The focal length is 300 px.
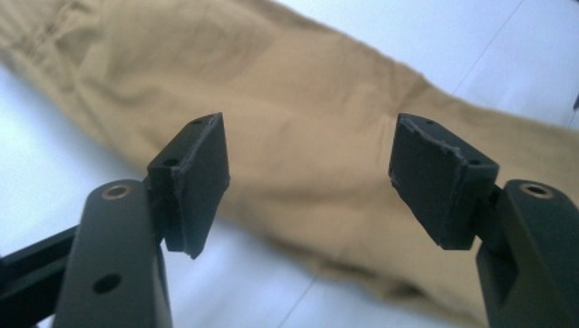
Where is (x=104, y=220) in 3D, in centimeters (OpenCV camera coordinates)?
(-4.1, 1.3, 6.6)

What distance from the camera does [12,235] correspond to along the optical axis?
14.3cm

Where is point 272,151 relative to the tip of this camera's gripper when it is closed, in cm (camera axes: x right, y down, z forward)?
(-1.5, -0.3, 6.8)

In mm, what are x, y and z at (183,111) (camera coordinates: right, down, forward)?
(-65, -32, 181)

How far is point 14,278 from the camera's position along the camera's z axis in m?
0.06

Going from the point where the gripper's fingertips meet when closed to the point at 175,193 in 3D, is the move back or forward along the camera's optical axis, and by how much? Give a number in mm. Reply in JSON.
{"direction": "back", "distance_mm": 30}

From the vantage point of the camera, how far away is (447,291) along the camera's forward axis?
161 mm

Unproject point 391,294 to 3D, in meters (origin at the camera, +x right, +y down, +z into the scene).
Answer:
(0.055, 0.071, 0.161)

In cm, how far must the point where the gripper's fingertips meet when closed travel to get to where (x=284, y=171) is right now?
6.5

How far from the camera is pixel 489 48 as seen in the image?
28.1 centimetres

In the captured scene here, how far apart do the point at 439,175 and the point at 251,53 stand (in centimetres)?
16.0

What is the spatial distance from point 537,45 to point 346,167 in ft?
0.90

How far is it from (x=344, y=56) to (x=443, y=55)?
10.8cm

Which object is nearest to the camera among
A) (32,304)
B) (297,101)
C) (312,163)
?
(32,304)

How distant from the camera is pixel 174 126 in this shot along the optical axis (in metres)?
0.18

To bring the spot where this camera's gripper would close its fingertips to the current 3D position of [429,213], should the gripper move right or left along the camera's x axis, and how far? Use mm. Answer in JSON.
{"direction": "right", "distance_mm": 39}

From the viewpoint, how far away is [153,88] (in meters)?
0.18

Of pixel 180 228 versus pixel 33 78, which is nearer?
pixel 180 228

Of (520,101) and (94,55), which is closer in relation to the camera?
(94,55)

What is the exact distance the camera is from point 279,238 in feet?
0.53

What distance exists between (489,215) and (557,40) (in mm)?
353

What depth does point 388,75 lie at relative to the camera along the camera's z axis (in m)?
0.22

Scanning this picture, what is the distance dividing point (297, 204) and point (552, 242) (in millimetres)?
121

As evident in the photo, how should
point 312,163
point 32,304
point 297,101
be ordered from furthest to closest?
point 297,101
point 312,163
point 32,304

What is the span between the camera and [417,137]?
0.10 meters

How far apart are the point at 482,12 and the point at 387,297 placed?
30.8 cm
